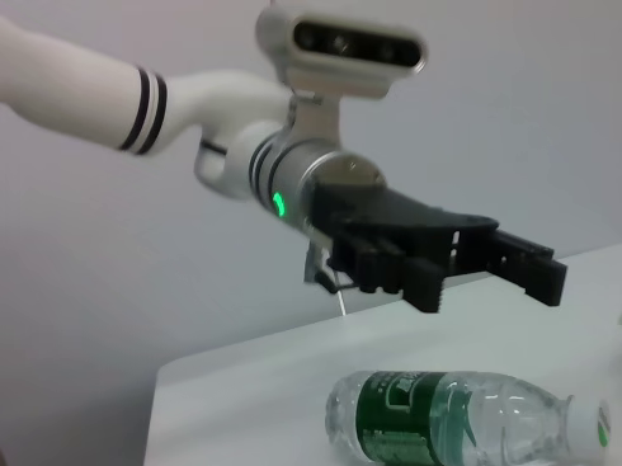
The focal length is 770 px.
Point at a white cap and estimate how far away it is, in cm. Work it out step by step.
Pixel: (588, 431)
Endpoints: (588, 401), (588, 461)
Apparent span = 461 - 401 = 60 px
Physical span ≈ 3.3 cm
Distance = focal length × physical span / apparent span = 770 × 3.3 / 60 = 42.4 cm
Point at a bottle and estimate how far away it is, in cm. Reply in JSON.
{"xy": [470, 422], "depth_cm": 44.7}
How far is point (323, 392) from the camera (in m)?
0.66
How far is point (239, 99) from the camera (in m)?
0.47
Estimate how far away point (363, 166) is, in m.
0.40
